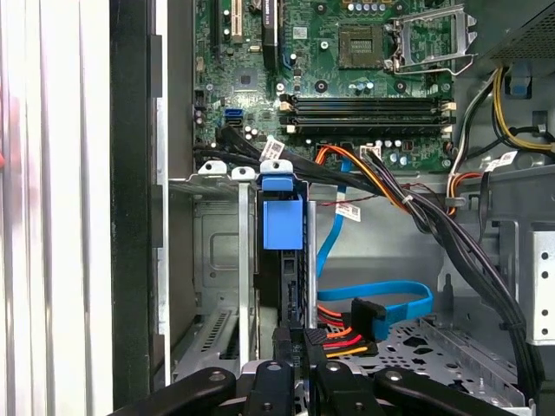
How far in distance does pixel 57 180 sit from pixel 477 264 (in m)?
0.387

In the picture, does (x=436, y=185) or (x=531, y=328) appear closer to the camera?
(x=531, y=328)

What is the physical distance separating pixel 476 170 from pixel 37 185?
0.441 metres

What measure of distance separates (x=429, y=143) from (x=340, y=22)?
5.68 inches

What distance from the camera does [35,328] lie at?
0.346 metres

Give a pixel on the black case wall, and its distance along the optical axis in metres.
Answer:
(131,217), 0.169 metres

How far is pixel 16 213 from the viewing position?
1.138 feet

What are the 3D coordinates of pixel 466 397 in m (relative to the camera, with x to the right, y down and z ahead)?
(0.051, 0.049, 0.091)

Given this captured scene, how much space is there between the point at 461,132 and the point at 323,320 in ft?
0.738

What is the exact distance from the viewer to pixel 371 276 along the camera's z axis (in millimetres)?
347

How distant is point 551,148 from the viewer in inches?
10.94

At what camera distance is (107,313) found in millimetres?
347

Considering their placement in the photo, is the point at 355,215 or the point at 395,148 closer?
the point at 355,215

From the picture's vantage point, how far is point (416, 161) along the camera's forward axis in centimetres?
32.9

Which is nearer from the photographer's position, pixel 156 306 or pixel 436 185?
pixel 156 306

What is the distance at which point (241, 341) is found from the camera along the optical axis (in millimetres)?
190

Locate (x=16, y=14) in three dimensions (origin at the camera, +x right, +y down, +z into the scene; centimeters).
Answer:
(-26.4, -20.3, 34.8)

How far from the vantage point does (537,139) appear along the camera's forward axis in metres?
0.336

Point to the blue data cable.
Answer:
(390,290)
